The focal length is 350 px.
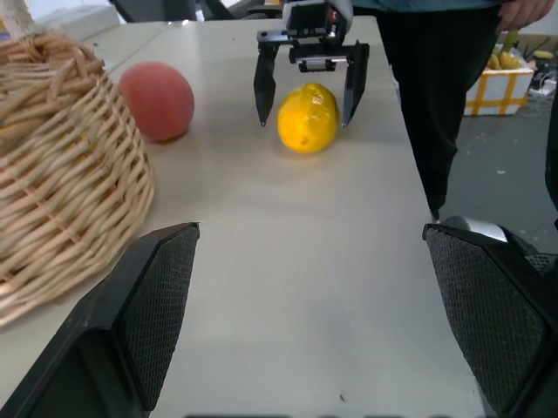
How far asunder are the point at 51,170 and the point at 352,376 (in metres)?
0.175

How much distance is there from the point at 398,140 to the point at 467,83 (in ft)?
1.546

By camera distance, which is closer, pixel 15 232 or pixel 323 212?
pixel 15 232

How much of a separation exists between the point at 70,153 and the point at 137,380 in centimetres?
15.1

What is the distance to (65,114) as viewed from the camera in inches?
6.77

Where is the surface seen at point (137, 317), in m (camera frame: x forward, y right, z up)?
(0.064, -0.026, -0.020)

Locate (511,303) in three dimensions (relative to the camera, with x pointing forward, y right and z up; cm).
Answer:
(6.5, 4.4, -1.8)

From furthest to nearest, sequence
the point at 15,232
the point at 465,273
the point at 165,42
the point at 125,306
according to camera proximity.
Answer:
the point at 165,42 → the point at 15,232 → the point at 465,273 → the point at 125,306

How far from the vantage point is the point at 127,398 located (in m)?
0.064

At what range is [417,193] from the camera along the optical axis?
0.828 ft

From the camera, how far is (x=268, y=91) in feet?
1.055

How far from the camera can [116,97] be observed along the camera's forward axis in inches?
8.84

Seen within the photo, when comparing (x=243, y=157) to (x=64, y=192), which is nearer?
(x=64, y=192)

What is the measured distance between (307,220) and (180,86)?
181mm

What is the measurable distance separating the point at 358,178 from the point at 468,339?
19.9 cm

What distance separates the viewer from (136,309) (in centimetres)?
6.4

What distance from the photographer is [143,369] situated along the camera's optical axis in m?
0.066

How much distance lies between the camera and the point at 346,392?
151 mm

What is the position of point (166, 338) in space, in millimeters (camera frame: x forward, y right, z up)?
(77, -25, -29)

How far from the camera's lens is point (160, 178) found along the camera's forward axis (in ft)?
0.935

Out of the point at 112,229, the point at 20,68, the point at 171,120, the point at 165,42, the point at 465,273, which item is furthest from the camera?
the point at 165,42

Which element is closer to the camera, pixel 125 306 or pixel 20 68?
pixel 125 306

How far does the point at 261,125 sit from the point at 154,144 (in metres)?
0.103
